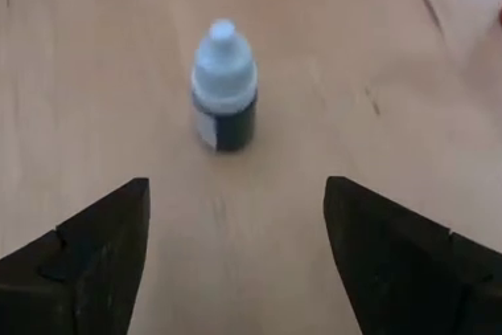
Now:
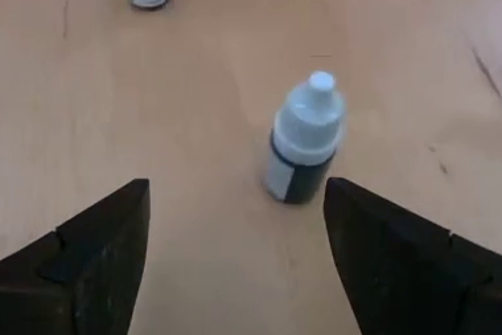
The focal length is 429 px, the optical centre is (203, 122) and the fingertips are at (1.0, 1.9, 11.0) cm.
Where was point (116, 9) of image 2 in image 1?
out of view
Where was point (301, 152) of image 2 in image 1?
[219, 102]
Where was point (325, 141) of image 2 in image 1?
[241, 88]
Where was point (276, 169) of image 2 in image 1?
[202, 121]
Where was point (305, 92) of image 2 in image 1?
[209, 42]
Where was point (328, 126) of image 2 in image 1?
[238, 75]
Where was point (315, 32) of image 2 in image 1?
out of view
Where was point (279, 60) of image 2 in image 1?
[218, 8]
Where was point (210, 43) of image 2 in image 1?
out of view
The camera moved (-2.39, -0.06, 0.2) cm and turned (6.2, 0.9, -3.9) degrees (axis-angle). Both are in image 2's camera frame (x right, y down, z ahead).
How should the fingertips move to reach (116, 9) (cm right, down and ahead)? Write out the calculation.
In image 1: out of view, so can't triangulate
Depth ≈ 18.9 cm
Right of the camera = (x − centre x) × depth ÷ focal length = (116 − 203) × 18.9 ÷ 429 = -3.8 cm
Down from the camera = (y − centre y) × depth ÷ focal length = (9 − 122) × 18.9 ÷ 429 = -5.0 cm
Offset = (right, down, depth) − fingertips = (-3.8, -5.0, 18.9) − (1.0, 1.9, 11.0) = (-4.8, -6.9, 7.9) cm
Would closing now pinch that exact spot? no
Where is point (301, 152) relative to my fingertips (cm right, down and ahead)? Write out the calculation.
In image 1: (219, 102)
Lens distortion: small
Corrected for the turn = (219, 102) rotated by (-6.2, -0.9, 3.9) degrees = (212, 149)
Shift in x = 212 − 301 = -89 px
Pixels from centre = 212 − 203 = 9 px
Depth = (focal length × move right − pixels from centre × move ahead) ÷ shift = (429 × (-2.39) − 9 × 0.2) ÷ (-89) = (-1025.31 − 1.8) ÷ (-89) = -1027.11 ÷ (-89) = 11.5 cm
Right of the camera = (x − centre x) × depth ÷ focal length = (301 − 203) × 11.5 ÷ 429 = 2.6 cm
Down from the camera = (y − centre y) × depth ÷ focal length = (152 − 122) × 11.5 ÷ 429 = 0.8 cm
Offset = (right, down, depth) − fingertips = (2.6, 0.8, 11.5) − (1.0, 1.9, 11.0) = (1.6, -1.1, 0.5) cm
Would closing now pinch that exact spot? maybe
